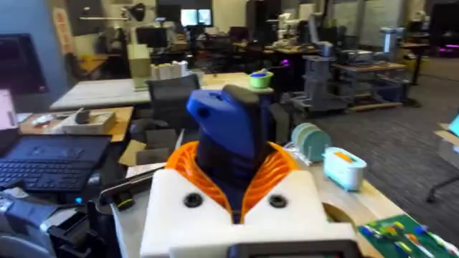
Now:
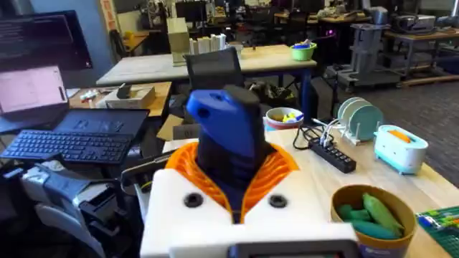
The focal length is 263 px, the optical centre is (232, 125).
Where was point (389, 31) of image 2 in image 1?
[335, 62]
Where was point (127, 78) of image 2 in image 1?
[84, 102]
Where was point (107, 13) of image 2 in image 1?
[63, 36]
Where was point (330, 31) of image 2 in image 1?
[285, 61]
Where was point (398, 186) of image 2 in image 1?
[343, 201]
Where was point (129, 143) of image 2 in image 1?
[90, 170]
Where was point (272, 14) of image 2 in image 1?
[231, 43]
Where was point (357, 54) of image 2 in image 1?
[309, 82]
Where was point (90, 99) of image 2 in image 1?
[44, 125]
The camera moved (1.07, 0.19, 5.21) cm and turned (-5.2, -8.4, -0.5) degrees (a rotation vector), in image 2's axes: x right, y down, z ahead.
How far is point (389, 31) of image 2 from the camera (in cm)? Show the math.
In image 1: (335, 62)
Lens distortion: small
With the camera's turn undone = (335, 62) rotated by (5.2, 8.4, 0.5) degrees = (387, 32)
Parallax in x = 387 - 389 = -2 px, too small to triangulate
Depth ~ 336.2 cm
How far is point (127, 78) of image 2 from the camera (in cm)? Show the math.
In image 1: (84, 102)
Lens distortion: small
With the camera's turn undone = (84, 102) rotated by (5.2, 8.4, 0.5) degrees = (130, 79)
Parallax in x = 130 - 127 = 3 px, too small to triangulate
Depth ~ 182.8 cm
